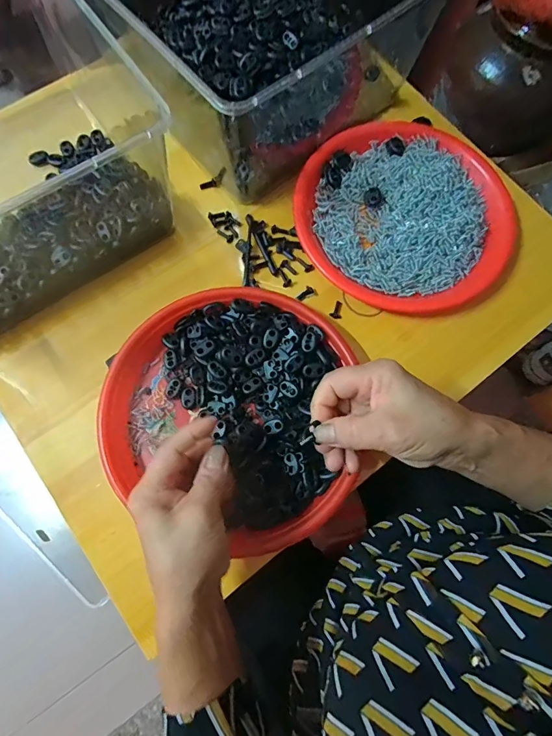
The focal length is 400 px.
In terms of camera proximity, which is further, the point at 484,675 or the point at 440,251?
the point at 440,251

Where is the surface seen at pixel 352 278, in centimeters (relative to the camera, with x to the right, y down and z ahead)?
(7.9, -9.2, 41.1)

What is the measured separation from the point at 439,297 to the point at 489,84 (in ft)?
2.282

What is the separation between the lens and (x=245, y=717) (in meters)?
0.268

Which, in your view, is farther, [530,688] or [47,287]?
[47,287]

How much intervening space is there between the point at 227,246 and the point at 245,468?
0.236m

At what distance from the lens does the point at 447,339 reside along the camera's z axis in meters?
0.427

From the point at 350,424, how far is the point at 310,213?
0.261 meters

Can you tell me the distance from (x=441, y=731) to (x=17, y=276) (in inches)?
17.84

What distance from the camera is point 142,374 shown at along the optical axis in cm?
39.6

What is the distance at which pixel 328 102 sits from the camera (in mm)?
438

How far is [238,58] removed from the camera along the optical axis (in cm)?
41.1

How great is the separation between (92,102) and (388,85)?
0.352m

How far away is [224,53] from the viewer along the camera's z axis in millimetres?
412

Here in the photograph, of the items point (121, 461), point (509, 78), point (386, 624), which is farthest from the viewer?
point (509, 78)

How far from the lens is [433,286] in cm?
41.1

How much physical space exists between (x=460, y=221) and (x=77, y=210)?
391mm

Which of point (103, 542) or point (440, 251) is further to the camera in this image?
point (440, 251)

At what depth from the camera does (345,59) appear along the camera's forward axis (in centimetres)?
45.3

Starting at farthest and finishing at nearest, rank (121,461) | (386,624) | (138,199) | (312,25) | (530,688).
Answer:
(312,25) > (138,199) > (121,461) > (386,624) > (530,688)

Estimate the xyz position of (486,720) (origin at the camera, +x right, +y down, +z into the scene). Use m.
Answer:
(0.100, 0.168, 0.189)

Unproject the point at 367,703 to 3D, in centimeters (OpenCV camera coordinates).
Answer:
(5.0, 18.2, 21.6)

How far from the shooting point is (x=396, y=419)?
10.20 inches
